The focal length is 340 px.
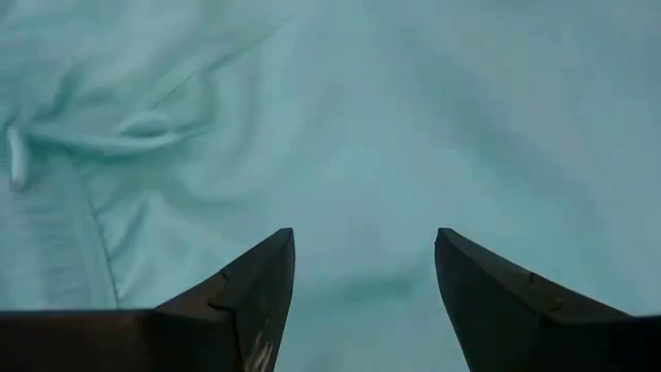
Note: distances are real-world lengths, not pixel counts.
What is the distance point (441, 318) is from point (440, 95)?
0.126m

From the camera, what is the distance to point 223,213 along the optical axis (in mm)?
195

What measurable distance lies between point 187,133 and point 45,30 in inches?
5.42

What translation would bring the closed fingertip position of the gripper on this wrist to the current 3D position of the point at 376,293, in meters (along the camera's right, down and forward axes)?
(0.012, 0.037, 0.067)

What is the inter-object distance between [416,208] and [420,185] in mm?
13

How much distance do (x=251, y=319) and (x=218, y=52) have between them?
0.665 feet

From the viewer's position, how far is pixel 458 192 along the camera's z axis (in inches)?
7.27

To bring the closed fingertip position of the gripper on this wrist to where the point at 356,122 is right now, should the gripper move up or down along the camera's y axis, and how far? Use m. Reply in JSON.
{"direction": "up", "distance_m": 0.057}

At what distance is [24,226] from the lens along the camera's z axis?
0.204m

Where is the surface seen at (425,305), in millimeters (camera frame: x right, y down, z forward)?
(47, 61, 172)

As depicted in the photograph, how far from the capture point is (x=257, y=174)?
19.8cm

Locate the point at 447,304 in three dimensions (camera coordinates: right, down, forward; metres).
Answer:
(0.032, 0.033, 0.094)

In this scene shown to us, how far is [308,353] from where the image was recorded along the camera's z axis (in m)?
0.171

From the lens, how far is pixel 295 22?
0.221 metres

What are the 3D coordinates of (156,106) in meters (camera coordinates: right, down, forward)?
(-0.115, -0.052, 0.216)

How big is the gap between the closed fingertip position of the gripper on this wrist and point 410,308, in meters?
0.082

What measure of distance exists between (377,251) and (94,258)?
6.58 inches

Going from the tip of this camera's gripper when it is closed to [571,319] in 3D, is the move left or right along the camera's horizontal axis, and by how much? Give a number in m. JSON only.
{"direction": "right", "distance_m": 0.029}

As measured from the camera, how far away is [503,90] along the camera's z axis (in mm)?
197

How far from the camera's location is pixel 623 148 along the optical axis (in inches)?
7.18

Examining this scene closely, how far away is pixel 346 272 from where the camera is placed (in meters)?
0.180

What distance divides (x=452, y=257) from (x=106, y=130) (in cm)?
22.3
